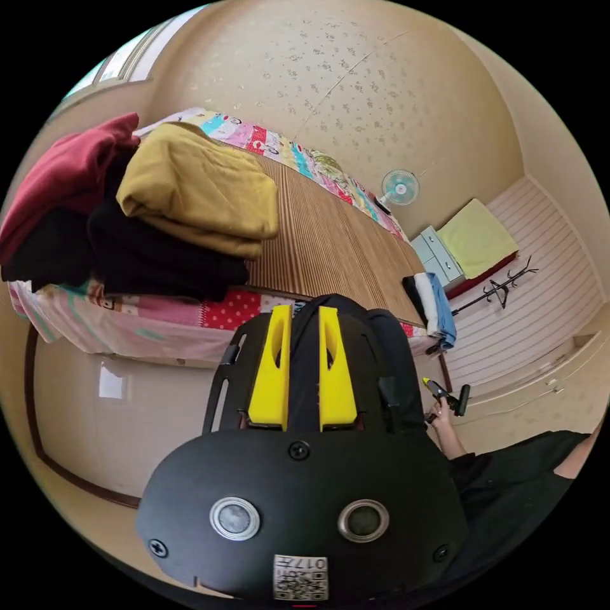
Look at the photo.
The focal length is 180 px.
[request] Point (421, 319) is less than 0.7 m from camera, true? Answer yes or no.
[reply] no
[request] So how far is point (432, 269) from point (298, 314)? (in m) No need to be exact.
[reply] The distance is about 2.93 m.
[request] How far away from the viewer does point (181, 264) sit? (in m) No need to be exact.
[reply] It's roughly 0.25 m from the lens.
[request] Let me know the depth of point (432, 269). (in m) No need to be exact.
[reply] Roughly 2.46 m from the viewpoint.
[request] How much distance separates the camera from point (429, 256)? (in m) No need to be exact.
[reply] The camera is 2.53 m from point (429, 256).
